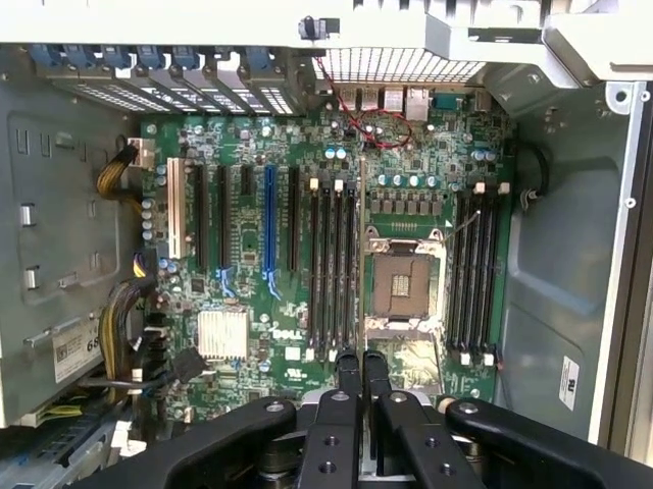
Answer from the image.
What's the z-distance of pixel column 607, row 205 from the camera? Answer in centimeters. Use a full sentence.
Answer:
Measured from the camera, pixel column 607, row 205 is 21.0 cm away.
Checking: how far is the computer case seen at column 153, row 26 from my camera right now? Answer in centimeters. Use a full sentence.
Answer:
In camera coordinates, the computer case seen at column 153, row 26 has a depth of 19.0 cm.
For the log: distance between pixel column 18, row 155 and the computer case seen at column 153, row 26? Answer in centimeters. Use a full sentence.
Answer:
From pixel column 18, row 155 to the computer case seen at column 153, row 26 it is 11.5 cm.
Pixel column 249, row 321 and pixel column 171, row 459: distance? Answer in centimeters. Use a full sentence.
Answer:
The actual distance between pixel column 249, row 321 and pixel column 171, row 459 is close to 29.1 cm.
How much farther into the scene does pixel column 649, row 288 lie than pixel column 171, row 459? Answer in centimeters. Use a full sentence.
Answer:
Pixel column 649, row 288 sits deeper in the scene than pixel column 171, row 459, by 11.6 cm.
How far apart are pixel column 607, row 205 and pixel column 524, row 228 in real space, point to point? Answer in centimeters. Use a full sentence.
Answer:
The distance separating pixel column 607, row 205 and pixel column 524, row 228 is roughly 11.6 cm.
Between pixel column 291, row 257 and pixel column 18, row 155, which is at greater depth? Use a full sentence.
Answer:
Out of pixel column 291, row 257 and pixel column 18, row 155, the one further from the camera is pixel column 291, row 257.
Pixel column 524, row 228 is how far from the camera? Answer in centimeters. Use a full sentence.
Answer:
Pixel column 524, row 228 has a depth from the camera of 32.5 cm.
